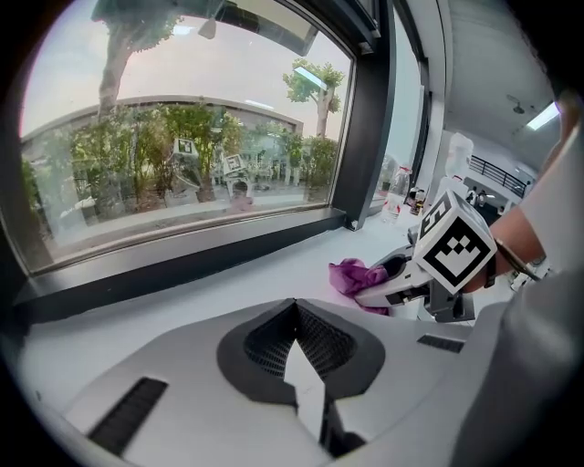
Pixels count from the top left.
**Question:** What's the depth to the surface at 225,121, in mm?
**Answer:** 197 mm.

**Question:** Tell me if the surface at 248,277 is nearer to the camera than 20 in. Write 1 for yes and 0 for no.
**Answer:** 1

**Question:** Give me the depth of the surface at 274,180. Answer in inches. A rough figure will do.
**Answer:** 13 in.

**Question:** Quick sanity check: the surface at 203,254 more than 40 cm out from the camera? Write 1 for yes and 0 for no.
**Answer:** 0

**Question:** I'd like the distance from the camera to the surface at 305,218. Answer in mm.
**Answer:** 345 mm.

